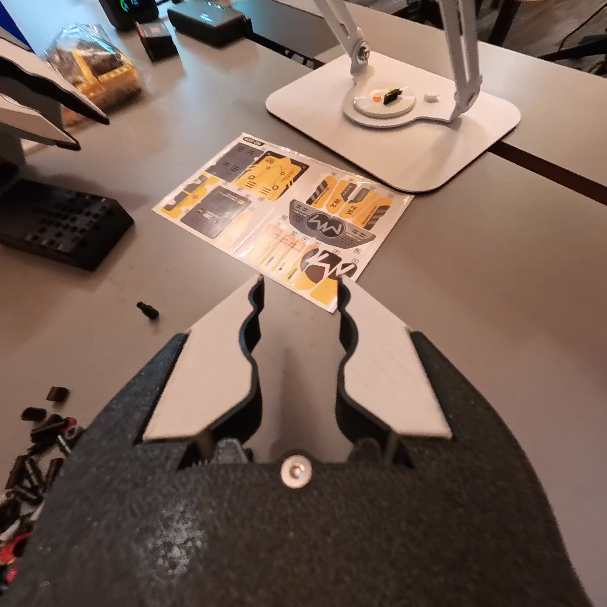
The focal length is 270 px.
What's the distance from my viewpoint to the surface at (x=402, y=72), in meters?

Approximately 0.303 meters

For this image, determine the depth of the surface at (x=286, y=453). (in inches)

Approximately 5.6 inches

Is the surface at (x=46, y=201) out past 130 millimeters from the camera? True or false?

True

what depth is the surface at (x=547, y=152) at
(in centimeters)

Approximately 23.3 centimeters

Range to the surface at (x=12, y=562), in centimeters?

Approximately 12.7 centimeters

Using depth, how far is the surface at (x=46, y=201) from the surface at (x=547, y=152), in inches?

Approximately 16.9 inches

